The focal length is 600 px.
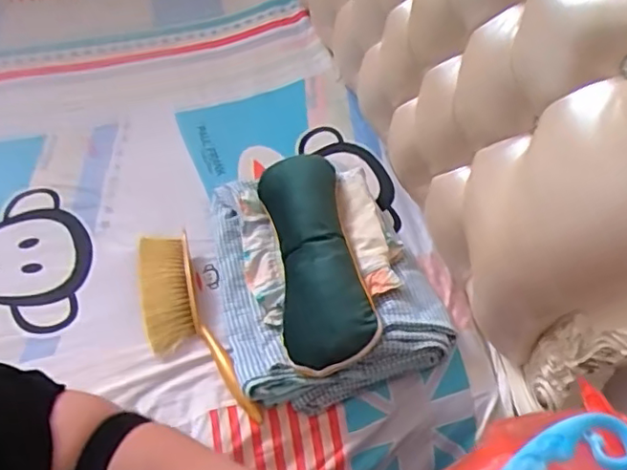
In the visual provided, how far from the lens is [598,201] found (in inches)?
23.25

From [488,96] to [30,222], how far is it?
2.691 ft

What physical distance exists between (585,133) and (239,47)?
102.1 centimetres

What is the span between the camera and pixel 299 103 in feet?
4.30

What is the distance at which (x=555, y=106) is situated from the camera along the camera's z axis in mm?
616

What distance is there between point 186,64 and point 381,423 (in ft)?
3.14

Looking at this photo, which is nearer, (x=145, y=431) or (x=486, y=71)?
(x=145, y=431)

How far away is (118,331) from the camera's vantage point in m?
0.96

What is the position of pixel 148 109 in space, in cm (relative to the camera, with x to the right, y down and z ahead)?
(-34.9, -26.6, 127.7)

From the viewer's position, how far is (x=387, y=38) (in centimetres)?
102.3

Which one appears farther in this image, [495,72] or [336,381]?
[336,381]

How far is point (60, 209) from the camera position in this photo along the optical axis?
111.9 centimetres

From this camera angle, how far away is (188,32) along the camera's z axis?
4.758 ft

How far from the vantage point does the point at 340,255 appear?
91.7 cm

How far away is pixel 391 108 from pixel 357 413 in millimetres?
530

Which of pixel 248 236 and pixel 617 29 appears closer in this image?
pixel 617 29

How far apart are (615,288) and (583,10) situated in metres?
0.28

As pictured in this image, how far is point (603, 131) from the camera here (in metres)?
0.56

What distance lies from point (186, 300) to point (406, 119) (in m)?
0.48

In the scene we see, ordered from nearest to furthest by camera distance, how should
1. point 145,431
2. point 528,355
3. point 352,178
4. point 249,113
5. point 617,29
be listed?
point 145,431 → point 617,29 → point 528,355 → point 352,178 → point 249,113

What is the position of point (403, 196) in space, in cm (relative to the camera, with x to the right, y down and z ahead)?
(16.7, -7.2, 111.4)

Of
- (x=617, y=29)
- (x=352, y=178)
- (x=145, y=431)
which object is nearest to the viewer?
(x=145, y=431)

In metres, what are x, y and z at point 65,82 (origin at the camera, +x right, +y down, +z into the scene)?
(-0.543, -0.334, 1.319)
